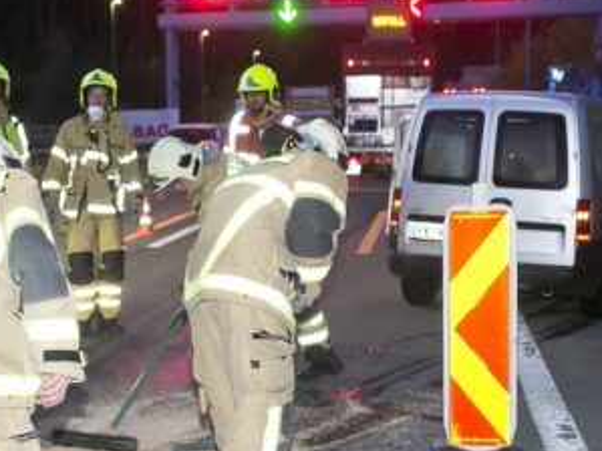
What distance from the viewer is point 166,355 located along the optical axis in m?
9.46

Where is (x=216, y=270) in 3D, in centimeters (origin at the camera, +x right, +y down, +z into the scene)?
(-31, 17, 496)

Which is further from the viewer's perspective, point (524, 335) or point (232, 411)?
point (524, 335)

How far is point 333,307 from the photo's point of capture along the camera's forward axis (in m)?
11.8

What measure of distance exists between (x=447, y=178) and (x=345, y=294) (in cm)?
183

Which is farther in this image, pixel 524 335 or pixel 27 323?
pixel 524 335

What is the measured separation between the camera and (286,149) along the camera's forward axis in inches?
209

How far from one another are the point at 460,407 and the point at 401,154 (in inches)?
239

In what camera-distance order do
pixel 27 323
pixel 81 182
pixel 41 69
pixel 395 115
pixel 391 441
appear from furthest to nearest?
pixel 41 69 → pixel 395 115 → pixel 81 182 → pixel 391 441 → pixel 27 323

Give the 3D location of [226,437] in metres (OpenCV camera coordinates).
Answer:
(-0.27, 0.78, 4.96)

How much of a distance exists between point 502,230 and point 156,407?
272 cm

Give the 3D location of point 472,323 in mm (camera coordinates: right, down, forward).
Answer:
(743, 427, 5948)

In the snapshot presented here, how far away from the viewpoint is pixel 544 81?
61.9 m

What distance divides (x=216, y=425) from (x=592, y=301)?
6860 millimetres

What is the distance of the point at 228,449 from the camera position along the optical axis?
4.88 m

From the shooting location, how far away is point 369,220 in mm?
20830

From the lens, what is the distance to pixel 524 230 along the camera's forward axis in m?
11.1

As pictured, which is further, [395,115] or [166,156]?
[395,115]

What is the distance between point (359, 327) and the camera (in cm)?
1076

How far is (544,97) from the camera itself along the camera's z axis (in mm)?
11203

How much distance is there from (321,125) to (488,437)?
1.55 m

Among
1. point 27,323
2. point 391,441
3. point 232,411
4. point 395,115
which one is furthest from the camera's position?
point 395,115

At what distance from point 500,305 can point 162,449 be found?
1925mm
